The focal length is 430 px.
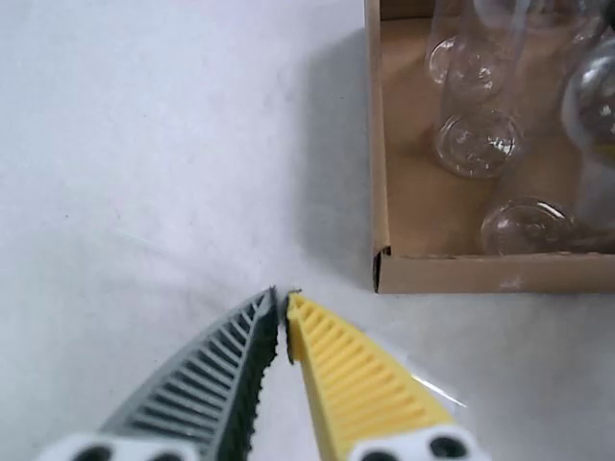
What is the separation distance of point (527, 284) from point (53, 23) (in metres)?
0.310

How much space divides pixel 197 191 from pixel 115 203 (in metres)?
0.042

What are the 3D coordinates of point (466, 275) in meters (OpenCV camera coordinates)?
(0.054, 0.014, 0.148)

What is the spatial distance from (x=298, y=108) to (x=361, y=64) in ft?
0.137

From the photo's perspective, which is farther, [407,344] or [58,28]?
[58,28]

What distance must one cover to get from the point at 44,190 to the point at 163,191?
6.5 cm

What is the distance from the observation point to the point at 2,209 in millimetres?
221

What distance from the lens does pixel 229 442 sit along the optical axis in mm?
81

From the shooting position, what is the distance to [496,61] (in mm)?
213

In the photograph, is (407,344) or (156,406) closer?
(156,406)

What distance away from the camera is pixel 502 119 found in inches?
7.93

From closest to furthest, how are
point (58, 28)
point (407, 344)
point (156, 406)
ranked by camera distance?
point (156, 406), point (407, 344), point (58, 28)

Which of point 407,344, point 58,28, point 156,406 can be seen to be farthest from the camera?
point 58,28

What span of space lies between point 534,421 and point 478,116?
0.130m

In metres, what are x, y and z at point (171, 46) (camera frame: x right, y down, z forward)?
(-0.079, -0.108, 0.253)

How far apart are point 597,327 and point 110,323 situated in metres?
0.197

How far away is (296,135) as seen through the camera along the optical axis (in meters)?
0.216

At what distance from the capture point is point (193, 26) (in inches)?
10.13

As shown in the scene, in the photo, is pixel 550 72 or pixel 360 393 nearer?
pixel 360 393

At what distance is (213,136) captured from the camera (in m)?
0.223

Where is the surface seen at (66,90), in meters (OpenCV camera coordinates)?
(-0.138, -0.082, 0.250)

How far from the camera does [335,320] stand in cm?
11.7

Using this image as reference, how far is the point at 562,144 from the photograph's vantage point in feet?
0.635
